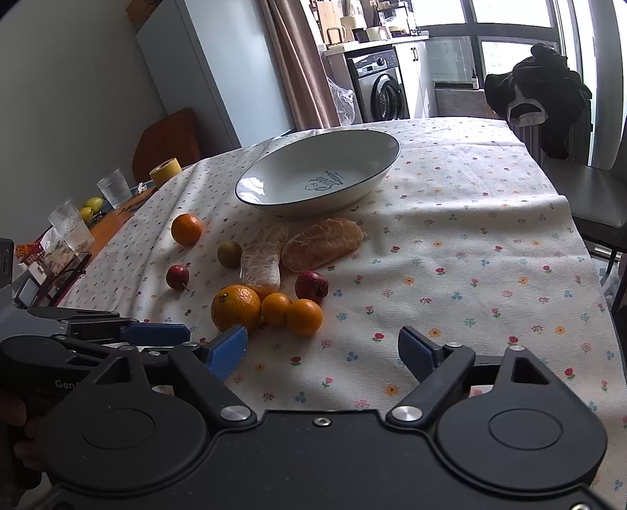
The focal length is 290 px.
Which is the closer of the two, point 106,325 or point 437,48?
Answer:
point 106,325
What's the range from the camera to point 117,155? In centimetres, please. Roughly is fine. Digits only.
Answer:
113
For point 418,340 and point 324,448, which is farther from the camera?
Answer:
point 418,340
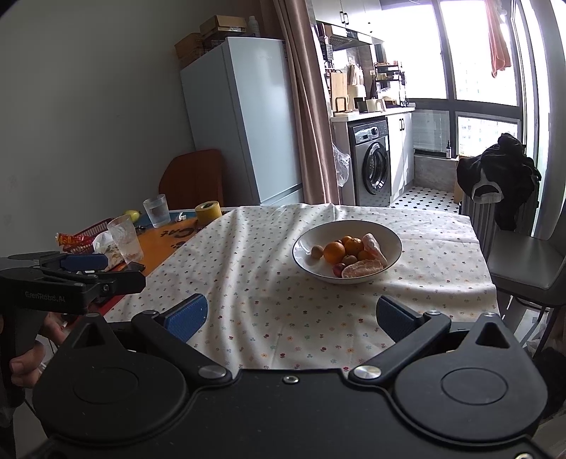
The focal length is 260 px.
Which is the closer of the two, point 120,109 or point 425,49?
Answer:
point 120,109
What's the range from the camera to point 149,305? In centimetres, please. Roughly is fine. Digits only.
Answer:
47
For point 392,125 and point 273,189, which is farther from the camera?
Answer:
point 392,125
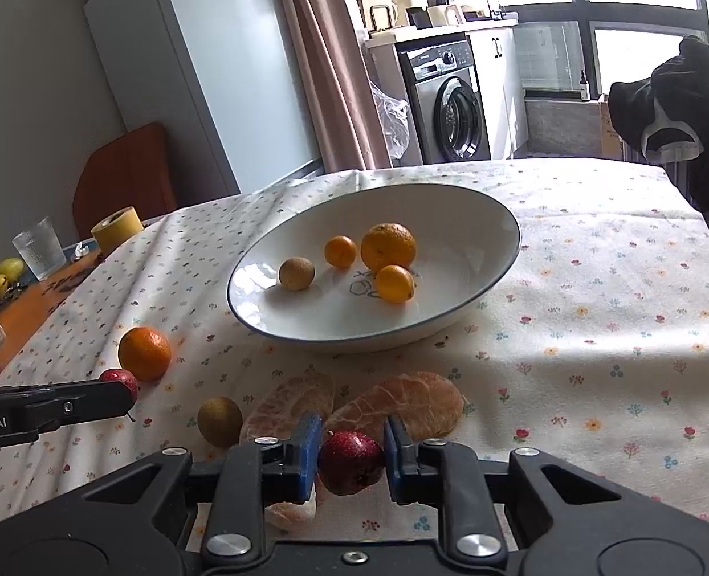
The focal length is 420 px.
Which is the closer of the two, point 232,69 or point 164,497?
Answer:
point 164,497
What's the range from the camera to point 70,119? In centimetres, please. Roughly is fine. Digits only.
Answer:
112
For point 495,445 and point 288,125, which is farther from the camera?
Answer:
point 288,125
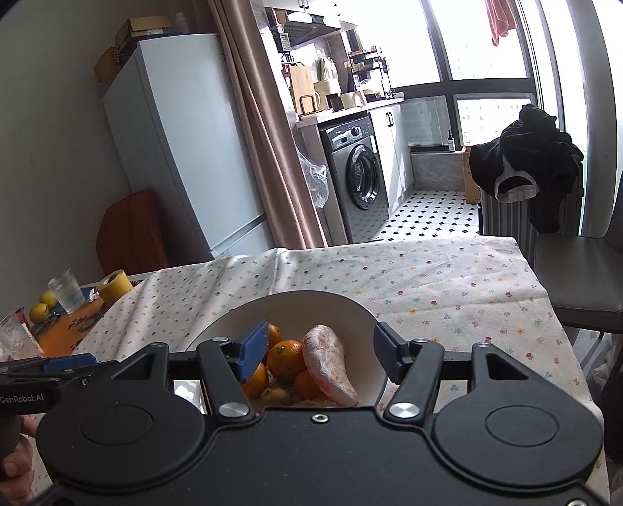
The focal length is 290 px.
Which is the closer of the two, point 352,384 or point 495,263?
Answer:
point 352,384
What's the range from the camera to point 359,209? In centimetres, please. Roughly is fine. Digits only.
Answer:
186
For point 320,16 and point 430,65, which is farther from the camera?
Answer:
point 430,65
